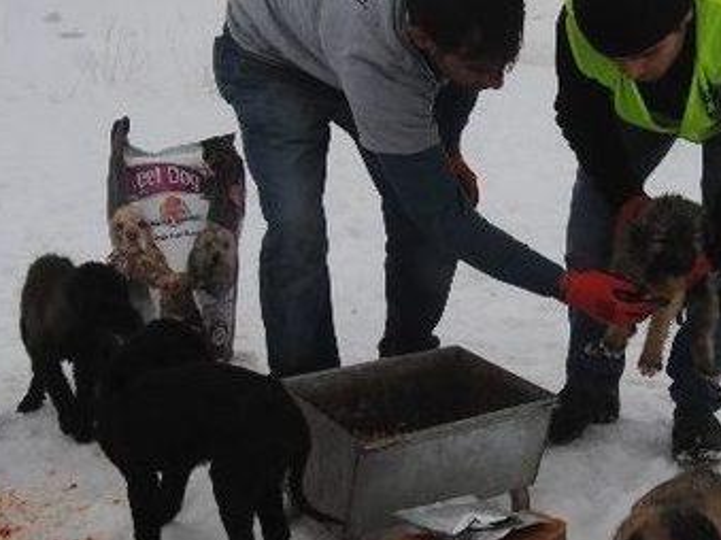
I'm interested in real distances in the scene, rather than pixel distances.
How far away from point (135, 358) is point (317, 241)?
932 mm

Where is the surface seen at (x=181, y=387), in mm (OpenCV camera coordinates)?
(-548, 366, 3303)

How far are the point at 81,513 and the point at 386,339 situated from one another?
63.1 inches

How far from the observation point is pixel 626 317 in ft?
11.4

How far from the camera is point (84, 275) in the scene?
454cm

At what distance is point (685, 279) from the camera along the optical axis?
3.67m

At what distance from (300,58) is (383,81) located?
31.6 inches

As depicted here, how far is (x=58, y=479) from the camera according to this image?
426cm

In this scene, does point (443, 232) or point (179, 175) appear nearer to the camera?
point (443, 232)

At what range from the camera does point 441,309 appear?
4.80 metres

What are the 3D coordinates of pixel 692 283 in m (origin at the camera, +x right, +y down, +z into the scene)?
(1.22, 0.05, 3.72)

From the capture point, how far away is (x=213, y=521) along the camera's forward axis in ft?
12.7

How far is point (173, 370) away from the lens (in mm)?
3415

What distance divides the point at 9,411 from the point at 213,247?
3.80 feet

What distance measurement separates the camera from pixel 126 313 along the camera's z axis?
457 cm

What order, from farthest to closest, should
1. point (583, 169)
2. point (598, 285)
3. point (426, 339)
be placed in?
point (426, 339), point (583, 169), point (598, 285)

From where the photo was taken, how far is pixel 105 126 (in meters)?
11.6

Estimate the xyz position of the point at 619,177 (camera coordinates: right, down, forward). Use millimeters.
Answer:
(1000, -359, 3927)

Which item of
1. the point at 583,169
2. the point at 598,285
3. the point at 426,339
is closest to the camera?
the point at 598,285

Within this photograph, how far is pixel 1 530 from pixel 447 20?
240cm

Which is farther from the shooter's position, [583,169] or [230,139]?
[230,139]

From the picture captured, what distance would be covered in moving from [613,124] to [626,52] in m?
0.90

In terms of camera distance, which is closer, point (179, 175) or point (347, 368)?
point (347, 368)
